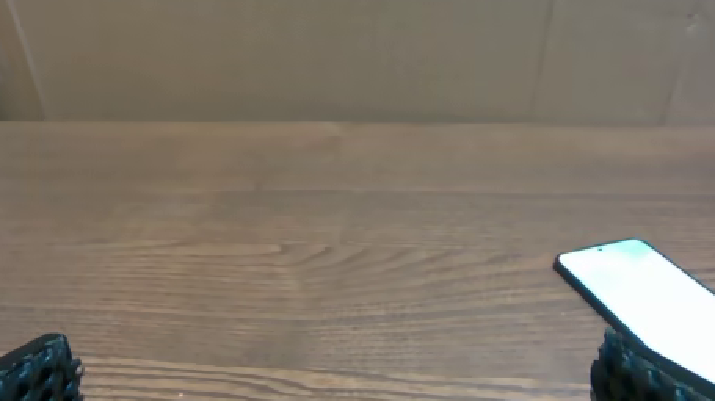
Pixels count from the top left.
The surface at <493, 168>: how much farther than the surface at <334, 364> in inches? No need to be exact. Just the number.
8
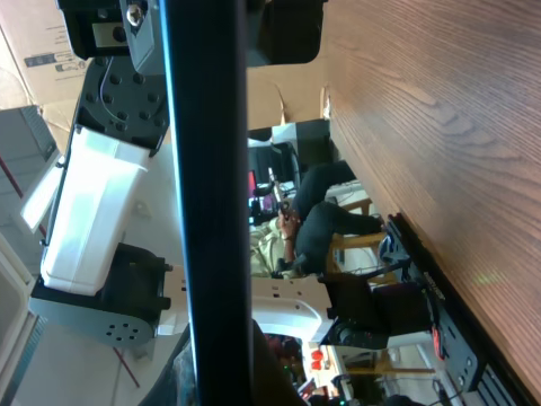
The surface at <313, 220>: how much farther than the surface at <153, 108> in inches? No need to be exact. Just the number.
63
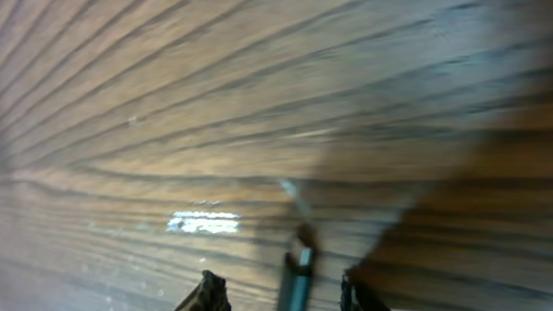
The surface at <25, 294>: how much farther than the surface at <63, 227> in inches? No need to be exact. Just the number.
5
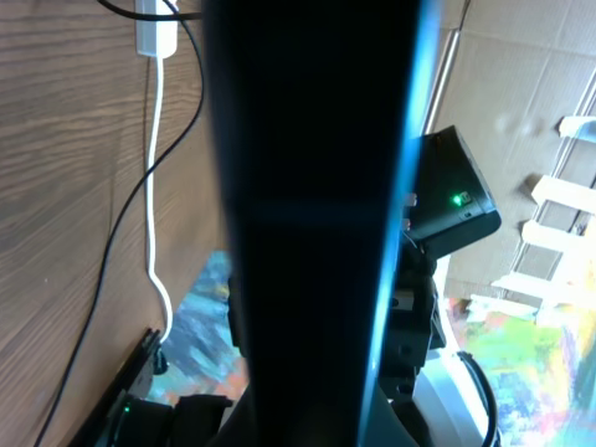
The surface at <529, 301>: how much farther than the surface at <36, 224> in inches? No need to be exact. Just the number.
28
